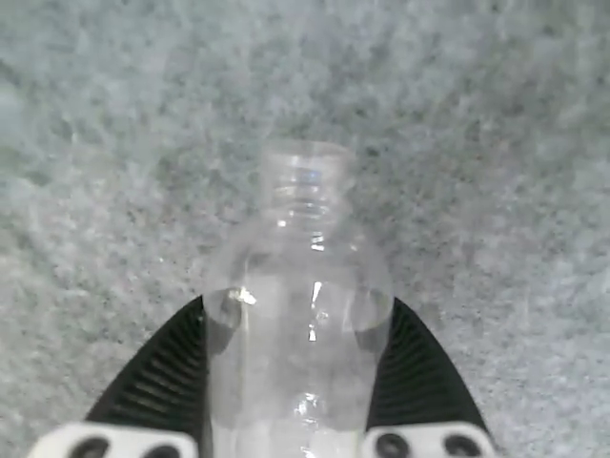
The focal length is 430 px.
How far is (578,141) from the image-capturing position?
0.105 m

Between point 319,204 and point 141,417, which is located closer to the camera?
point 141,417

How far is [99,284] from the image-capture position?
0.130m

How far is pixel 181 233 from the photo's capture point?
121 millimetres

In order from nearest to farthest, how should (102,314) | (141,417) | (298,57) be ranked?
(141,417)
(298,57)
(102,314)

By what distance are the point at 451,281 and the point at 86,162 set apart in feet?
0.345

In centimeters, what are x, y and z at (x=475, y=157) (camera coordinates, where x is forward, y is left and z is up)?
(10.8, -4.0, 1.8)

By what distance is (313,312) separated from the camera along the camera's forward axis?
11.7 cm

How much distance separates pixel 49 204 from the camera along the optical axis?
0.119 meters

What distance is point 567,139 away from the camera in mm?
105

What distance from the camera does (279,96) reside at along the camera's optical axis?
0.104 m

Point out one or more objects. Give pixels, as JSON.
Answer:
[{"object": "clear bottle", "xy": [300, 287]}]

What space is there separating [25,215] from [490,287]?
134mm

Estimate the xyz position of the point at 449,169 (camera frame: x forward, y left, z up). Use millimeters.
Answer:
(110, -35, 15)

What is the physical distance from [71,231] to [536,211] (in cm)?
12.8

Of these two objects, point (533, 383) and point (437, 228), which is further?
point (533, 383)

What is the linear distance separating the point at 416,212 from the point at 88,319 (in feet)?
0.347

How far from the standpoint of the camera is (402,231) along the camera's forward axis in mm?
118
